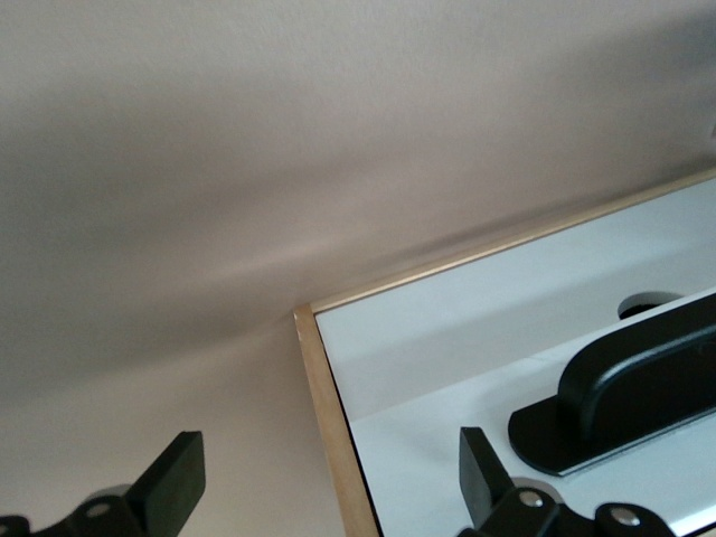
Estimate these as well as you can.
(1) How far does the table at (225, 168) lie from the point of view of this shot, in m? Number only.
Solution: 0.234
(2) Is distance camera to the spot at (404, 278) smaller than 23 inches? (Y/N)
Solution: Y.
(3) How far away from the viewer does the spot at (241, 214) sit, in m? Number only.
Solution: 0.247
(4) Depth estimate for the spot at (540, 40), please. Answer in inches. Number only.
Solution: 9.8
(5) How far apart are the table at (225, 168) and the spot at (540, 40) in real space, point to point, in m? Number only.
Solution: 0.194
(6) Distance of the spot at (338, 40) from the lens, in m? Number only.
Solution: 0.220
